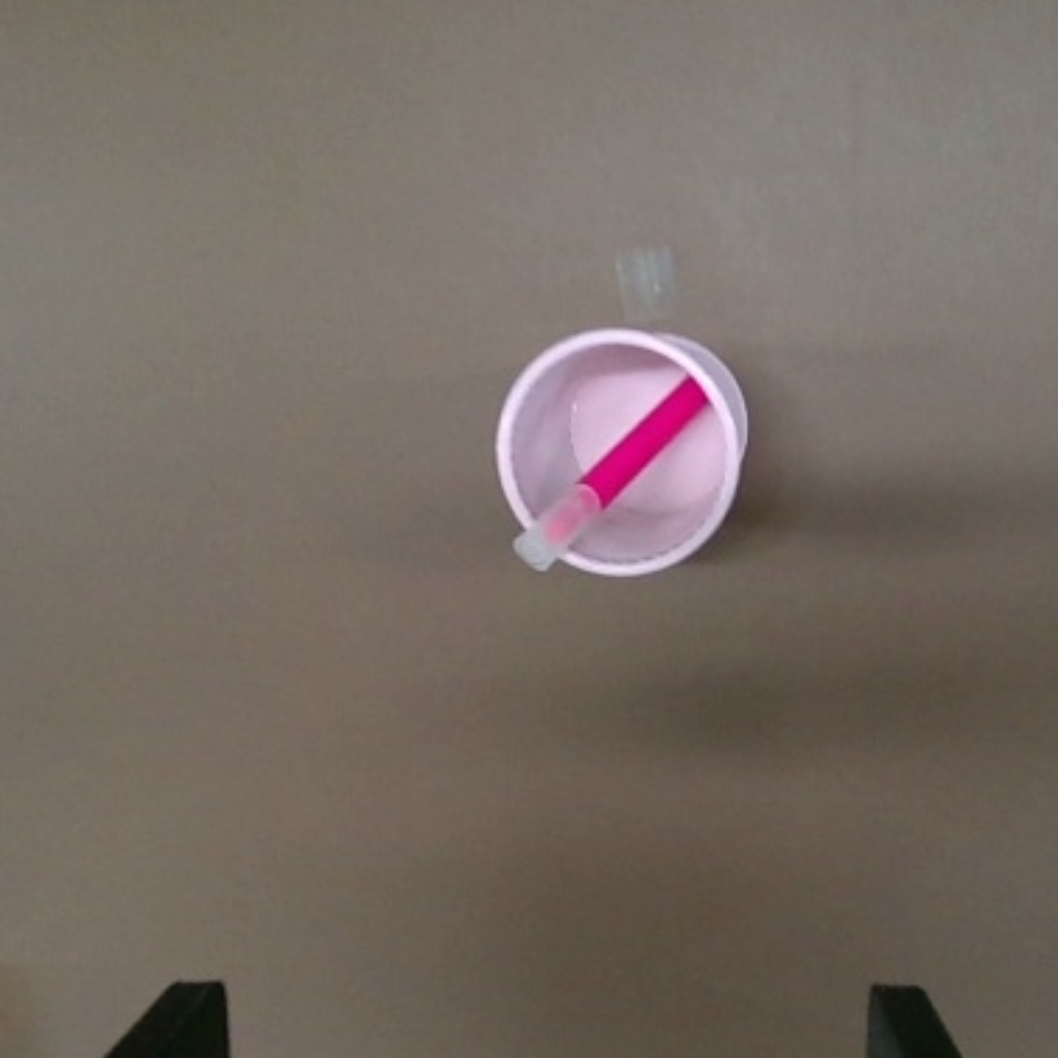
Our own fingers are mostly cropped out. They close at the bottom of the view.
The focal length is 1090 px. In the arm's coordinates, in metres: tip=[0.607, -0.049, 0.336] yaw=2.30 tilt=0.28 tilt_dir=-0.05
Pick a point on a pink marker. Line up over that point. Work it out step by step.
Pink marker: at (577, 505)
Spot straight below the gripper: (753, 520)
Error right in the picture ~ -0.063 m
Error up in the picture ~ 0.021 m
Picture right, in the arm's axes = (cos(yaw), sin(yaw)) = (cos(2.30), sin(2.30)) = (-0.666, 0.746)
Picture up, in the arm's axes = (-sin(yaw), cos(yaw)) = (-0.746, -0.666)
Move = error right * picture right + error up * picture up = -0.063 * (-0.666, 0.746) + 0.021 * (-0.746, -0.666) = (0.026, -0.061) m
Target = tip + move = (0.607, -0.049) + (0.026, -0.061) = (0.633, -0.110) m
Length of the move = sqrt(0.026**2 + (-0.061)**2) = 0.066 m
Lined up already (within 0.02 m)? 0.066 >= 0.02, so no
